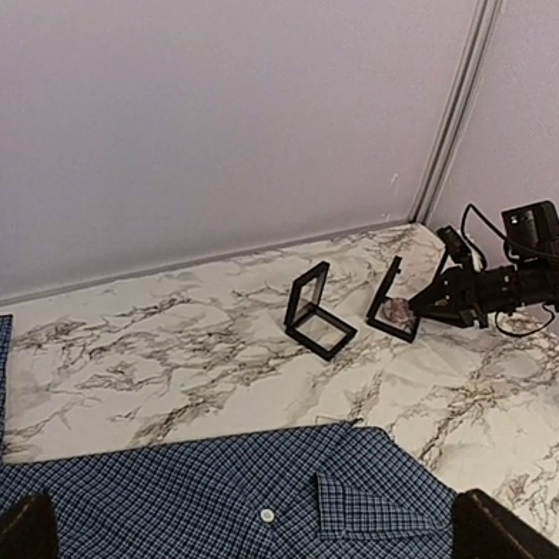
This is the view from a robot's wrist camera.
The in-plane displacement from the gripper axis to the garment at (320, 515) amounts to 0.06 meters right and 0.27 meters down.
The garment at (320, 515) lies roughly 0.35 meters from the fingertips.
